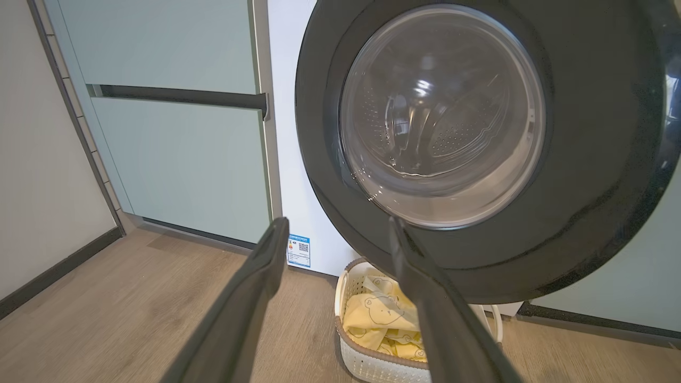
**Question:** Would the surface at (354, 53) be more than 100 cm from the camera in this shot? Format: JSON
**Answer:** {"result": false}

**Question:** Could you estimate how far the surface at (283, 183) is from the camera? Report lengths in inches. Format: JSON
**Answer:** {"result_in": 24.8}

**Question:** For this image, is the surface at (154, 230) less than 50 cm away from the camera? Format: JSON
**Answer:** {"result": false}

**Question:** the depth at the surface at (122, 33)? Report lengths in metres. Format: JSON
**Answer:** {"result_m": 0.554}

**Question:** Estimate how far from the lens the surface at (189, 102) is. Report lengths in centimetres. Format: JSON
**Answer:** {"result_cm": 61.1}

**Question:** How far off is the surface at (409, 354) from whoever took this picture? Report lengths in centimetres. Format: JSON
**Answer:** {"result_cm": 54.2}

